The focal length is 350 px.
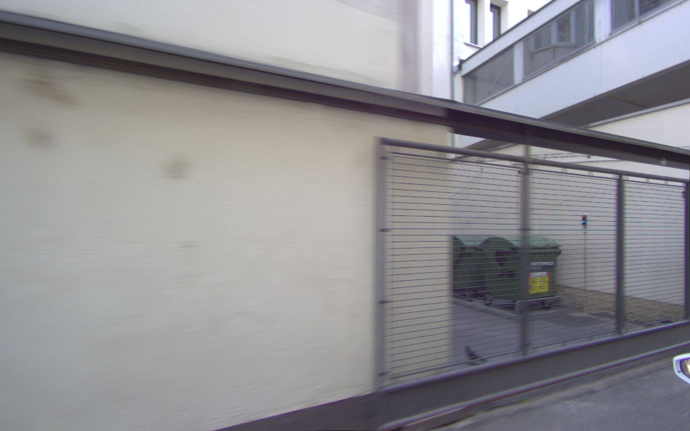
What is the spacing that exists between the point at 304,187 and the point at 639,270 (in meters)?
6.64

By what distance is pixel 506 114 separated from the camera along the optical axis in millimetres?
3067

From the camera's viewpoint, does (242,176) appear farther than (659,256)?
No

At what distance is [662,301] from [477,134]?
17.5 ft

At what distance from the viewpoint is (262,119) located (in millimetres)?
2191

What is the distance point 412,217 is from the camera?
2641mm

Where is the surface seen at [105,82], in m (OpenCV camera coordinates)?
(-1.24, -0.67, 1.82)

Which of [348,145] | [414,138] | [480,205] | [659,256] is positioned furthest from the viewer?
[480,205]

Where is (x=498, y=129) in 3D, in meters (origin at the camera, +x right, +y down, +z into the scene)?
(1.28, -0.73, 3.02)

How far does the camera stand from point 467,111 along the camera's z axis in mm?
2692

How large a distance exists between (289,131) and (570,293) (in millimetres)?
7333

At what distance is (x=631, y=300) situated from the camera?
6273 millimetres

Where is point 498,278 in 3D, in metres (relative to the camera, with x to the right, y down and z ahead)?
(3.06, 1.18, 7.15)

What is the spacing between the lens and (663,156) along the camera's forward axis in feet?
13.9

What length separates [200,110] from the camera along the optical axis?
2.02 m

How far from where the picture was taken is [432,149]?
2666mm

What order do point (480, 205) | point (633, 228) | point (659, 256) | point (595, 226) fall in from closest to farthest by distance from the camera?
point (659, 256) → point (633, 228) → point (595, 226) → point (480, 205)

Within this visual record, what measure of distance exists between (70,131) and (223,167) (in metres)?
0.73

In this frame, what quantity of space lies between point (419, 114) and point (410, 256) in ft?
3.29

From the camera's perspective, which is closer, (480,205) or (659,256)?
(659,256)

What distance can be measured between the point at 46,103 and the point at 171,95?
552 millimetres

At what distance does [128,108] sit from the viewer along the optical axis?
1870 mm

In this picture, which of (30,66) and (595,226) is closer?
(30,66)
